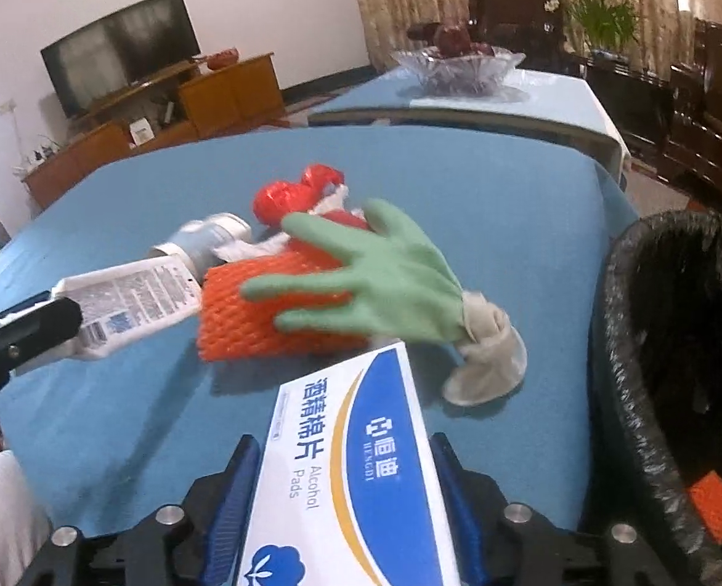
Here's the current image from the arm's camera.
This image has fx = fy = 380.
The image puts pixel (178, 421) at a depth of 20.2 centimeters.
The image puts pixel (615, 264) at a depth of 19.9 centimeters.
The image puts pixel (290, 24) at a depth of 286.3 centimeters.
The image puts pixel (303, 25) at a depth of 294.6 centimeters.
